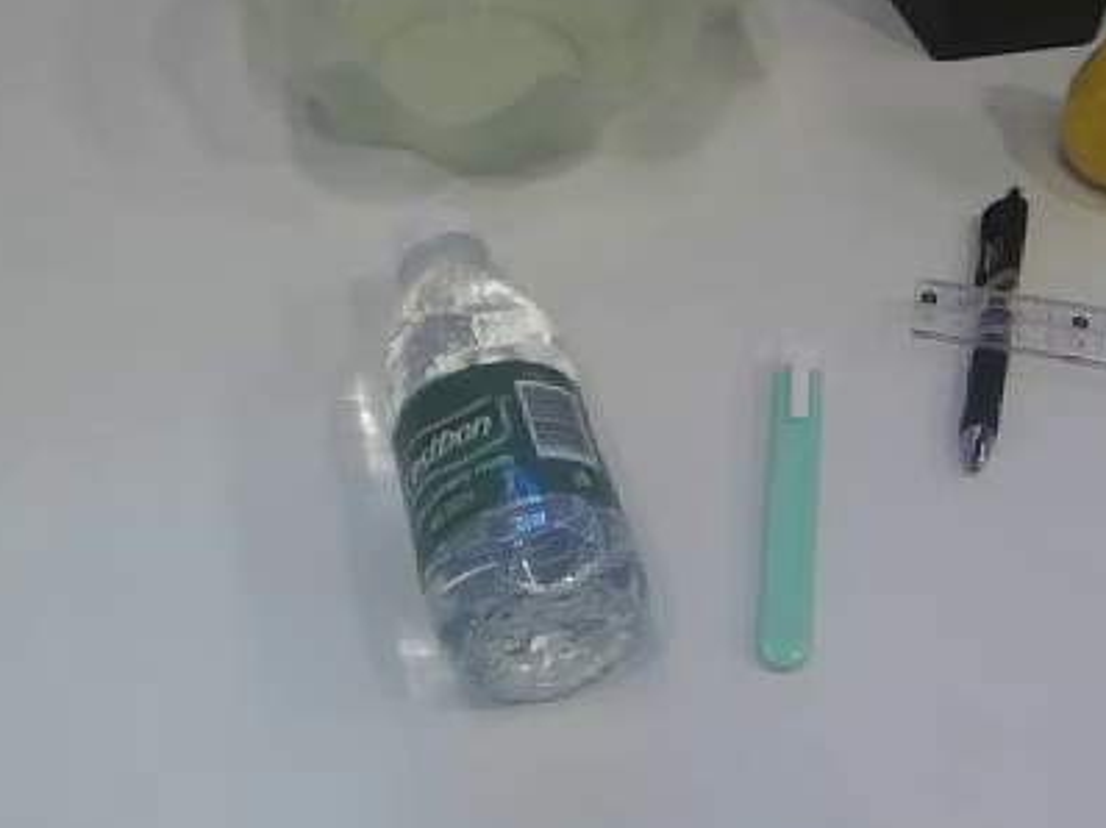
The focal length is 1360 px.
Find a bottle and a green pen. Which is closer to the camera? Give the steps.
Bottle: pixel (532, 582), depth ≈ 36.1 cm
Green pen: pixel (793, 507), depth ≈ 42.7 cm
Comparison: 36.1 < 42.7
Answer: bottle
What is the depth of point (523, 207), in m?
0.528
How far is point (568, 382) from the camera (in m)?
0.405
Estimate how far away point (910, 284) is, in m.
0.496
